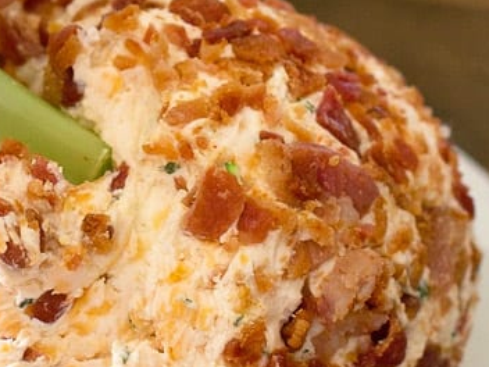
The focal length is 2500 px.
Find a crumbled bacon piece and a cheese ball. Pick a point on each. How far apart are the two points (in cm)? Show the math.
Crumbled bacon piece: at (329, 177), depth ≈ 38.7 cm
Cheese ball: at (127, 306), depth ≈ 38.5 cm
Difference in the image plane ≈ 3.7 cm
Depth difference = 38.7 - 38.5 = 0.2 cm
Total distance = √(difference in the image plane² + depth difference²) = √(3.7² + 0.2²) = 3.7 cm
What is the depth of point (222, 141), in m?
0.39
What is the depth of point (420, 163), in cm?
40.3
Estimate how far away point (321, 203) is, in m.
0.39
